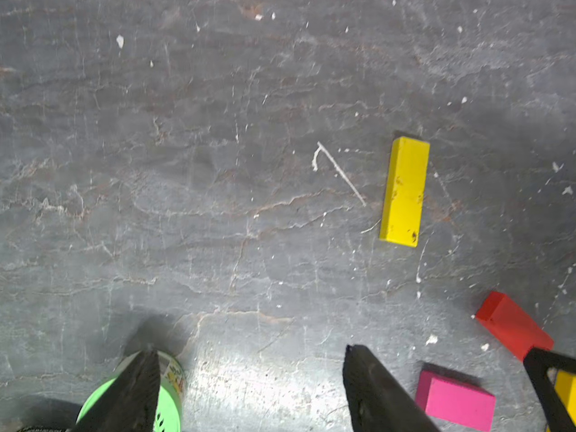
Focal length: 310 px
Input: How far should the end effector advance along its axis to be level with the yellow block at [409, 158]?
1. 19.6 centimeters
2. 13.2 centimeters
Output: 1
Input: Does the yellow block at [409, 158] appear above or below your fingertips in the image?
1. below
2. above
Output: 2
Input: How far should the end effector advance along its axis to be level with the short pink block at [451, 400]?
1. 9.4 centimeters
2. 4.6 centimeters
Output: 1
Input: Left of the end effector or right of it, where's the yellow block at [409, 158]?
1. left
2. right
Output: 2
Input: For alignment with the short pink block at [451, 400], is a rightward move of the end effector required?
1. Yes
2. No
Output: 1
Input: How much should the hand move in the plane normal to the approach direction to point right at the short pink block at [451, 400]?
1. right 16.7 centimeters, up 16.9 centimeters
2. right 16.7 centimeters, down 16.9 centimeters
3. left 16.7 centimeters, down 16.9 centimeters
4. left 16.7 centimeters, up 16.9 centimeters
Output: 2
